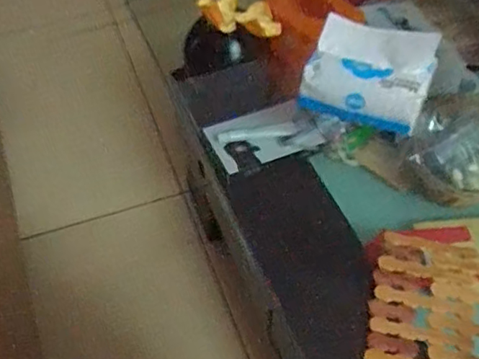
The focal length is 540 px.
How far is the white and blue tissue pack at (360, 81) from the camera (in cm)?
66.1
